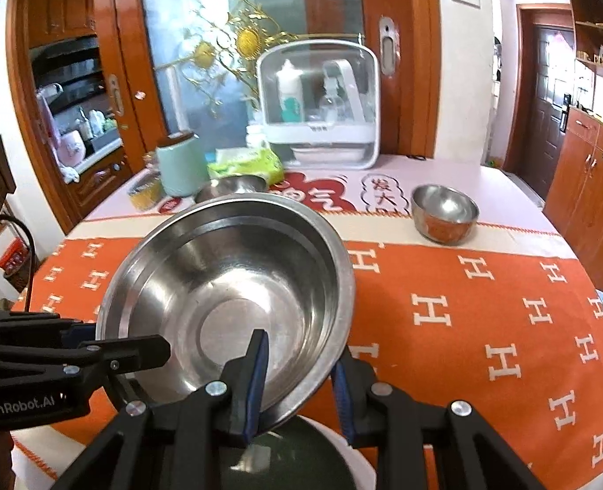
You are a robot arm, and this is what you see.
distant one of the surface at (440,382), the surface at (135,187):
the surface at (135,187)
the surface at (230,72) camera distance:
61.4 centimetres
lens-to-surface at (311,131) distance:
52.6 centimetres
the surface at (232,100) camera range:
67.4 centimetres
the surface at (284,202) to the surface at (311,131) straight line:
42.0 centimetres
